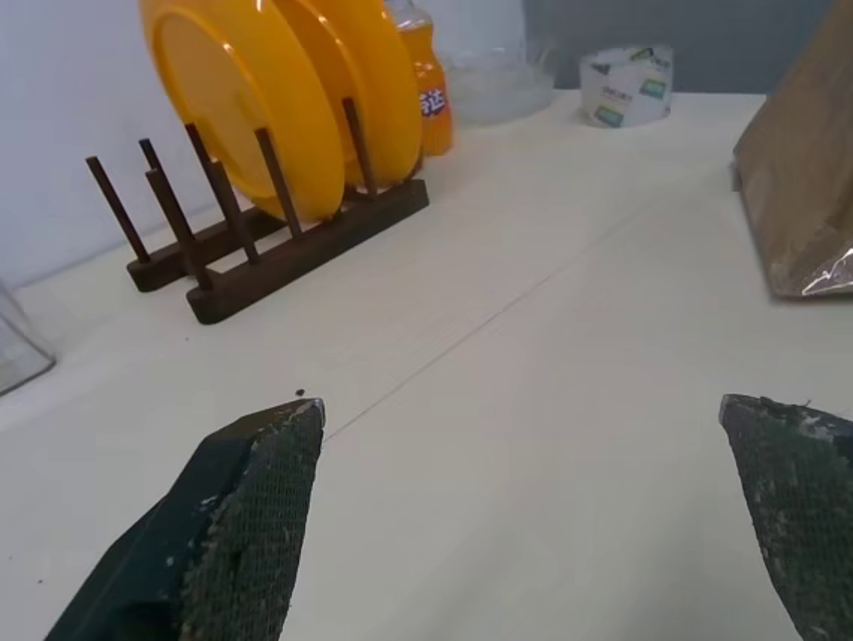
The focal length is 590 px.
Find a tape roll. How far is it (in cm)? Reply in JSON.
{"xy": [626, 81], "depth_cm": 54.3}
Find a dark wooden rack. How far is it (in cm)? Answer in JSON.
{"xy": [370, 210], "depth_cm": 44.1}
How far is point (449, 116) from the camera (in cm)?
57.8
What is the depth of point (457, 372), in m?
0.288
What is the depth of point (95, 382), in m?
0.339
